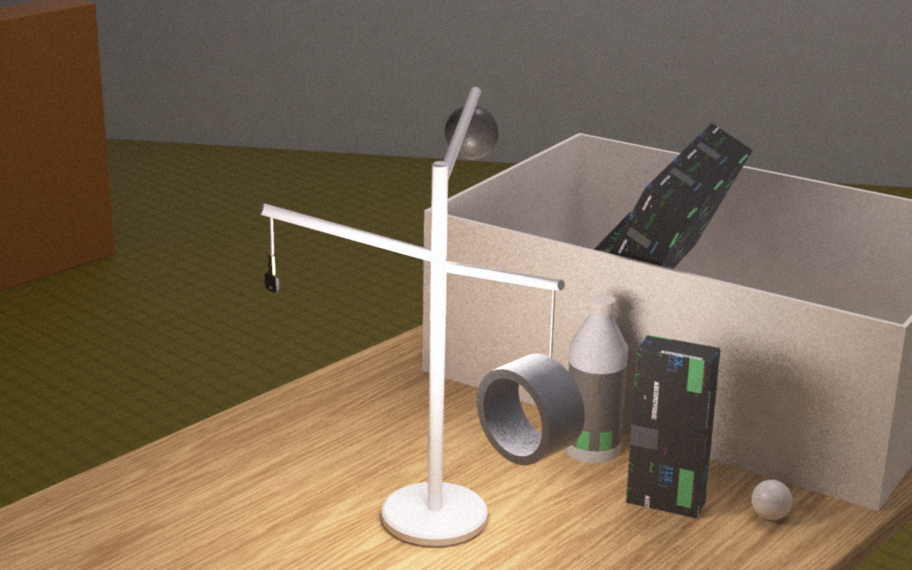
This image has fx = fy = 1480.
closer one? the ball seen at (771, 499) / the point at (907, 530)
Format: JSON
Answer:
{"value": "ball seen at (771, 499)"}
Measure the key seen at (271, 276) to the point at (714, 107), straight line. Use meters. Format: JSON
Answer:
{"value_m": 3.28}
The point at (841, 504) to the box seen at (672, 425), how far in meters? Format: JSON
Answer:
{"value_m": 0.23}
Taking 1 meter as the threshold, is the box seen at (672, 425) beyond it from the camera? Format: JSON
Answer:
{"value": true}
Can you tell how far the key seen at (271, 276) is from the camera in meters? Format: JSON
Answer:
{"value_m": 1.42}
What's the range from the camera to the point at (684, 463) in meters? Format: JSON
Answer:
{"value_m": 1.57}
Distance from camera to the point at (714, 107): does it exceed 6 meters? Format: JSON
Answer:
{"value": false}
How far back from the lens is the point at (888, 517) in meters? Format: JSON
Answer:
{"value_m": 1.60}
